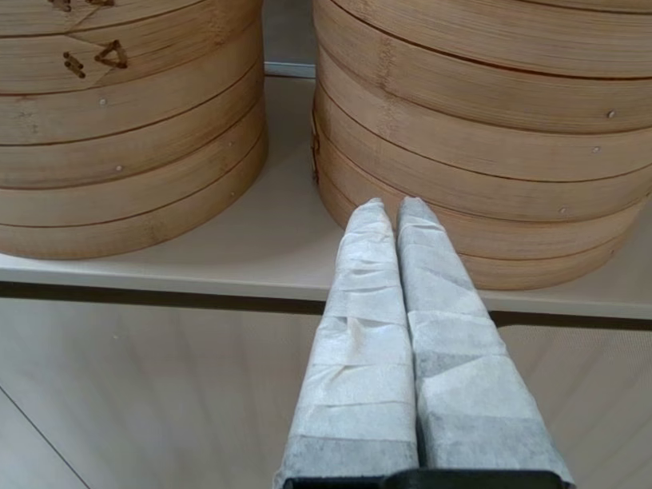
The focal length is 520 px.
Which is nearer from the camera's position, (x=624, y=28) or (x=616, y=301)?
(x=624, y=28)

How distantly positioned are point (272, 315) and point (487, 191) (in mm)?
163

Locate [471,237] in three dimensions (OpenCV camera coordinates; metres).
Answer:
(0.086, -0.004, 0.298)

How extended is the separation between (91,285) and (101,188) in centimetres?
7.1

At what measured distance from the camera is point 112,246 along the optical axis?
0.352 metres

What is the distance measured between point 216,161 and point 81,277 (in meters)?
0.117

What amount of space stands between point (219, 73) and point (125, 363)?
237 millimetres

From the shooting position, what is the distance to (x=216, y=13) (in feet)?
0.961

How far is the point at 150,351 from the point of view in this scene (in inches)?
15.54

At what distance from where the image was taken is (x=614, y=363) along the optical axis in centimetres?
37.3

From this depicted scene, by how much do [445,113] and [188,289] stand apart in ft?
0.654

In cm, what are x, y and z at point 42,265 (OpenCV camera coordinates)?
(-18.8, 1.4, 35.0)

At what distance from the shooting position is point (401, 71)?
255mm

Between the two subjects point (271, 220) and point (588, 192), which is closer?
point (588, 192)

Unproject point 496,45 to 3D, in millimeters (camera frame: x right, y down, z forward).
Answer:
(76, -89, 224)

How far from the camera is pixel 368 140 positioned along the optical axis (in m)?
0.300

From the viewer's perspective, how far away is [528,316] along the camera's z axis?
34.1 cm

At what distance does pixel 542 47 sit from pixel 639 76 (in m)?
0.049

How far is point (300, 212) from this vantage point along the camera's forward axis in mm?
386

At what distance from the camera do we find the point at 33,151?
29.3 centimetres

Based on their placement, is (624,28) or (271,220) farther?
(271,220)
